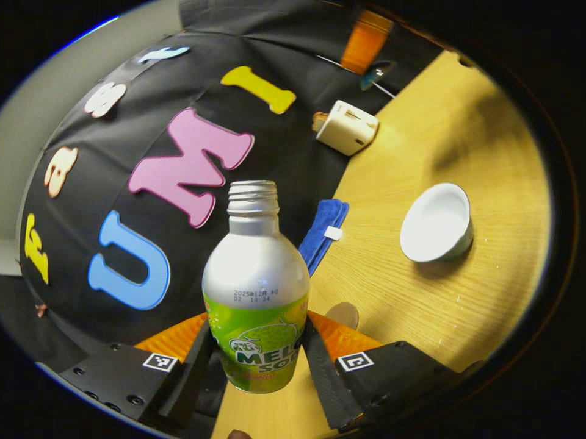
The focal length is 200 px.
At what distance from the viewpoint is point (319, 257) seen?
0.458m

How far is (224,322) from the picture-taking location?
0.085m

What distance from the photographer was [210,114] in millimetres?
544

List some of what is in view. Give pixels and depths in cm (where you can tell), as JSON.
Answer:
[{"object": "round coaster", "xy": [343, 314], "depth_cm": 25.4}, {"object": "counter", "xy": [417, 317]}, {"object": "open white teacup", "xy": [437, 224]}, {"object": "water bottle", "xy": [256, 286]}]

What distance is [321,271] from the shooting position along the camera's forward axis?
1.374 feet

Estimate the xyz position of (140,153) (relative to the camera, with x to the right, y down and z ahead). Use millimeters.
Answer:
(-498, -264, 471)

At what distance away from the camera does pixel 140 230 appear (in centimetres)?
46.5

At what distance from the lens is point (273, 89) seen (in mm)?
585

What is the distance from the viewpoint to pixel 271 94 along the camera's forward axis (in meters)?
0.589

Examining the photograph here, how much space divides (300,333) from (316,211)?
1.788 feet

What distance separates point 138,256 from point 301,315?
60.0 centimetres

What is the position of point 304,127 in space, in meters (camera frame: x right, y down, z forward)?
(0.054, -0.379, 0.639)

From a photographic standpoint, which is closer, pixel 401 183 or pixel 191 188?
pixel 401 183

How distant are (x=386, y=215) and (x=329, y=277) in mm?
177

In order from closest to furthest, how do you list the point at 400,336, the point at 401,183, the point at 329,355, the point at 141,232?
the point at 329,355
the point at 400,336
the point at 401,183
the point at 141,232

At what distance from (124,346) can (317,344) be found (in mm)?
105

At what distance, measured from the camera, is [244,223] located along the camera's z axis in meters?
0.094

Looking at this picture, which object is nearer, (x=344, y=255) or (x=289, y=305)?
(x=289, y=305)
